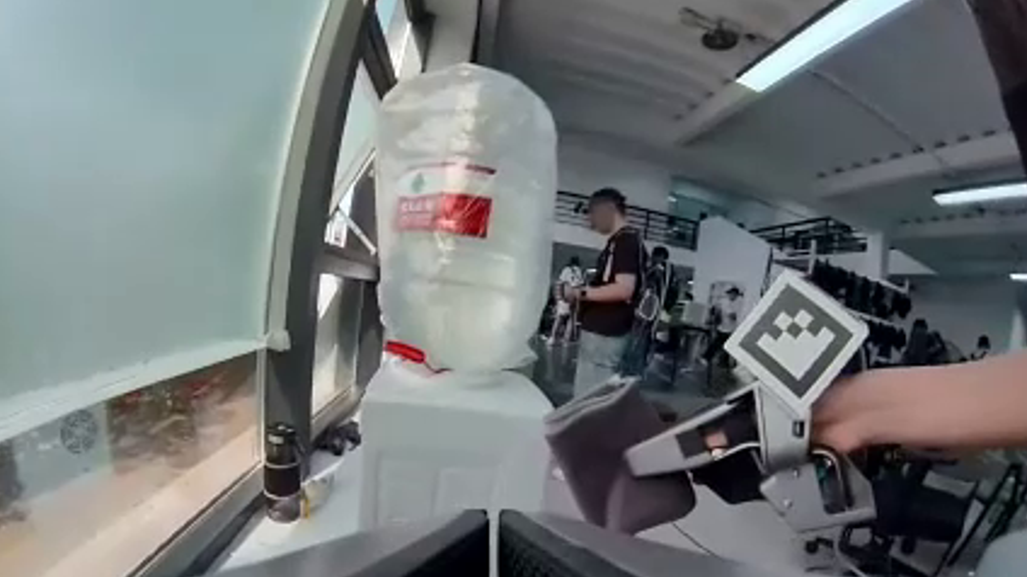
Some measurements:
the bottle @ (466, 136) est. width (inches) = 10.3
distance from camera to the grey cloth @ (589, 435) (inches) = 11.0
